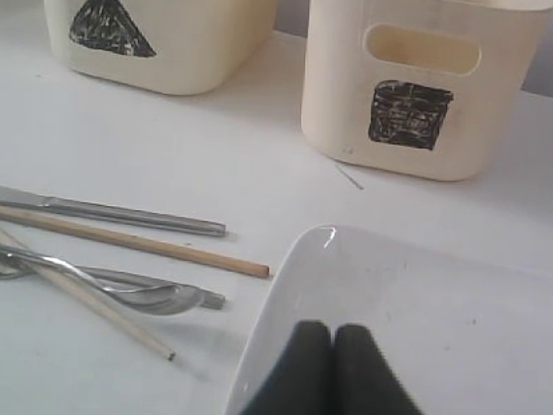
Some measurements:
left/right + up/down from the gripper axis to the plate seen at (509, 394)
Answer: right: 0.095 m, down: 0.149 m
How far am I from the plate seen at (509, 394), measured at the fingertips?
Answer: 0.257 m
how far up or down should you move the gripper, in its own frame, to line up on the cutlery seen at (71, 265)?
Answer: down: 0.100 m
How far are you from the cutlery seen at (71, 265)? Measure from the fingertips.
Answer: 0.298 m
